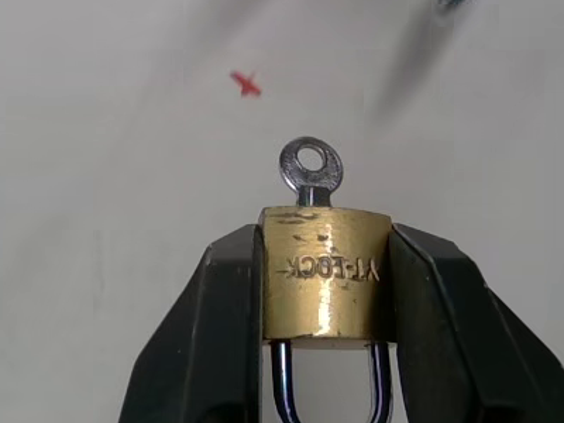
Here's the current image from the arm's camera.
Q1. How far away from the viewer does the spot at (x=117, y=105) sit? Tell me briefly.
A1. Somewhere near 19.9 cm.

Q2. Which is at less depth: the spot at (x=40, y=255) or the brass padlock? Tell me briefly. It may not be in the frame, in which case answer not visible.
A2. The brass padlock is the nearer one.

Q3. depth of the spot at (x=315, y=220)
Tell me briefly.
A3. The spot at (x=315, y=220) sits about 9.7 cm away.

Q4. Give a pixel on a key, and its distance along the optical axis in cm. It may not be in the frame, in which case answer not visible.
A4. (x=312, y=168), 11.3 cm

